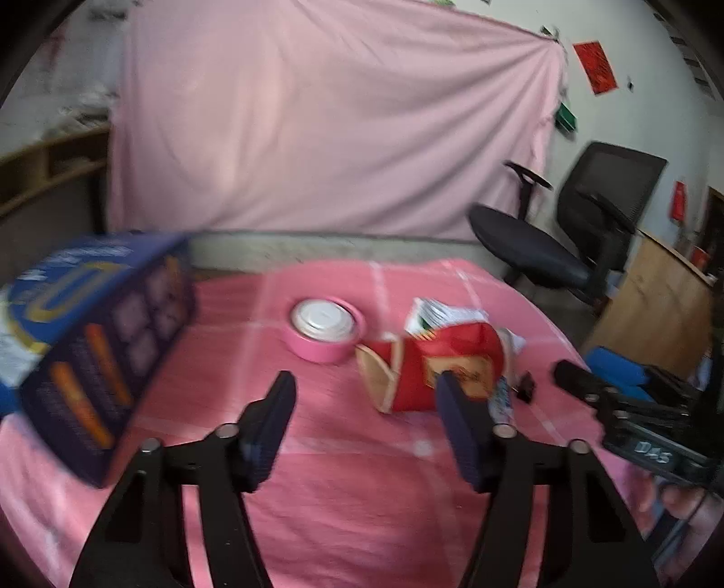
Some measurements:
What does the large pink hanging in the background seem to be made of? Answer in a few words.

Cloth or fabric

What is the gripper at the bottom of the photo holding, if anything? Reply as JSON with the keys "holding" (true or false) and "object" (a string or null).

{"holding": false, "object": null}

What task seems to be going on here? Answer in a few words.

Picking up or sorting tabletop items

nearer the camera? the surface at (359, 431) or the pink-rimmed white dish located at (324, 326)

surface at (359, 431)

